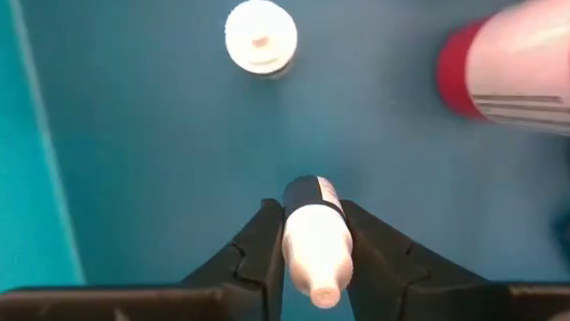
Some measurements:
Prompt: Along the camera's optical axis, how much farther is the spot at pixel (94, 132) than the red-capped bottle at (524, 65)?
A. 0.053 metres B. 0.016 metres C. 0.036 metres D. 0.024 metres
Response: A.

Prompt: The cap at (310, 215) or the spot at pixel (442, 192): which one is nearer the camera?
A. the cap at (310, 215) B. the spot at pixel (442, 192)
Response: A.

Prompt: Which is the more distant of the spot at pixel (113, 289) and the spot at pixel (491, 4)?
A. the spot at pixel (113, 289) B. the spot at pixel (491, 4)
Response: B.

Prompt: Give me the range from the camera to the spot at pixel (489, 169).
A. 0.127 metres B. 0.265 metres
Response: A.

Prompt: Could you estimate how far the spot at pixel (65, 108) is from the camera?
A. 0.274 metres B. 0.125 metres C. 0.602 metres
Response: B.

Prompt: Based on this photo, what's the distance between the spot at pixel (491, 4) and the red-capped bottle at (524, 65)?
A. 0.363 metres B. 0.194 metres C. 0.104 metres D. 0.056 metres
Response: D.

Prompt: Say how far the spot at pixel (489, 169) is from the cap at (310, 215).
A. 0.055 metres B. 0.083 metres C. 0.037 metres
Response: B.

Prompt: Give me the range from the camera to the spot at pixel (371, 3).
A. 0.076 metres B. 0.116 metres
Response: B.

